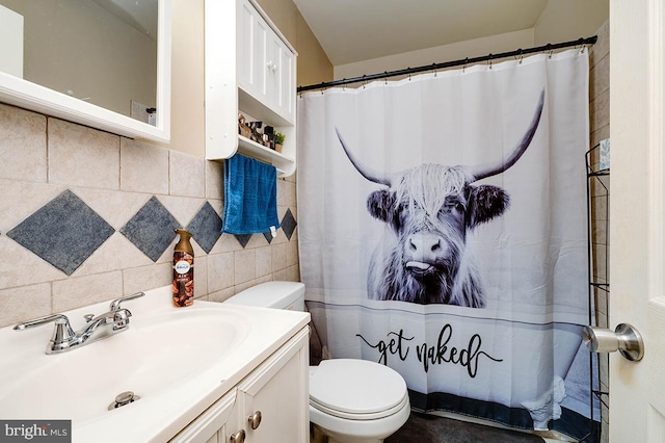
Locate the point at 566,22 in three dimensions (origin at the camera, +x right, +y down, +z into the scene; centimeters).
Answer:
(133, -113, 155)

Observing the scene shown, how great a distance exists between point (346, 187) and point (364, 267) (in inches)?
19.2

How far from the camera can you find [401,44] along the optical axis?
217 cm

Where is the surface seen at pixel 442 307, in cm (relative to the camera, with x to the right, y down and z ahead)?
(60, 47, 148)

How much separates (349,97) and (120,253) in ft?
4.54

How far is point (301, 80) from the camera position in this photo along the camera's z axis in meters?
1.87

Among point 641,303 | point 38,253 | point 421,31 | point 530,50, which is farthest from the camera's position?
point 421,31

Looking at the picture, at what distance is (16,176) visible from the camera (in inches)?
22.9

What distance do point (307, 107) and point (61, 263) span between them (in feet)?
4.67

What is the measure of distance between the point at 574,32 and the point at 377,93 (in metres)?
1.09

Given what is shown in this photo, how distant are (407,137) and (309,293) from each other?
1.11 m

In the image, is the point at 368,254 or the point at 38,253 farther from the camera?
the point at 368,254

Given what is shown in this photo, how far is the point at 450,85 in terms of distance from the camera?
4.72ft

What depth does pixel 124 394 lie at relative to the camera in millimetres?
607

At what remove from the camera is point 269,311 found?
0.84m

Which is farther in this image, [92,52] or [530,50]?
[530,50]

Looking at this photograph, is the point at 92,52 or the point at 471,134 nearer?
the point at 92,52

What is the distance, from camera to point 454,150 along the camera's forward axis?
144 cm

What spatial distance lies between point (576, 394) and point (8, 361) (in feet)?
6.82

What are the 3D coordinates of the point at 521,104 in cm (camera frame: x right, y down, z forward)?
(93, -58, 134)

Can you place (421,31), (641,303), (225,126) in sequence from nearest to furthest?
(641,303) < (225,126) < (421,31)

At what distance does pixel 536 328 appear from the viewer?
1.35m

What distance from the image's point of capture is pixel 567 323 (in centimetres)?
133
